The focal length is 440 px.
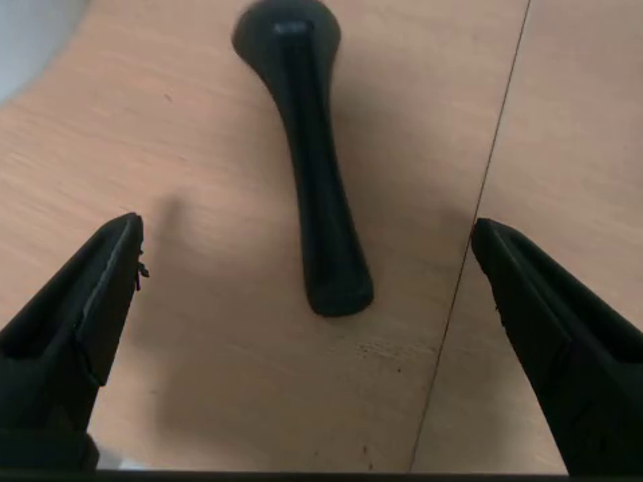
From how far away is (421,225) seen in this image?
0.573 feet

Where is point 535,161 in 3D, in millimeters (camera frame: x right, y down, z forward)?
(84, -32, 183)

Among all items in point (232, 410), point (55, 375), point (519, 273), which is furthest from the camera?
point (232, 410)

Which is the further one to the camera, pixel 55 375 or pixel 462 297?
pixel 462 297

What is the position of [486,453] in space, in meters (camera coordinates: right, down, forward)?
(0.054, 0.070, 0.150)

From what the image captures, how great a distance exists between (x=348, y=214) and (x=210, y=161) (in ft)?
0.209

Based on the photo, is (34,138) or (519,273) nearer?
(519,273)

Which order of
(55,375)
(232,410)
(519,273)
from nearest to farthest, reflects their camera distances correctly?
1. (55,375)
2. (519,273)
3. (232,410)

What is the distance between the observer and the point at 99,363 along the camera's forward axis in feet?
0.285

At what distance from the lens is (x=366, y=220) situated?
0.574 feet

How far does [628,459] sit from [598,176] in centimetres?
13.9

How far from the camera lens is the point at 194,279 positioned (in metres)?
0.167

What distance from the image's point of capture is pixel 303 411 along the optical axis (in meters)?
0.150

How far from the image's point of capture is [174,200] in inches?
6.96

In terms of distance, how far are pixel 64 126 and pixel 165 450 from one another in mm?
141

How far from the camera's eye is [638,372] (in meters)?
0.079

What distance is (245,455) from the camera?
0.145 meters

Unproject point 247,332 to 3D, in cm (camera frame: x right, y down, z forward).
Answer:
(-2.8, 3.4, 16.0)

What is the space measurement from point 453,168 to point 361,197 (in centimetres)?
3.9

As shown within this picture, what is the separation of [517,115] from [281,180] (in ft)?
0.328

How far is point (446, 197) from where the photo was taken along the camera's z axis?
17.7 cm

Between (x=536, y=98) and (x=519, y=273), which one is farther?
(x=536, y=98)

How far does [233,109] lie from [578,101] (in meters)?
0.142
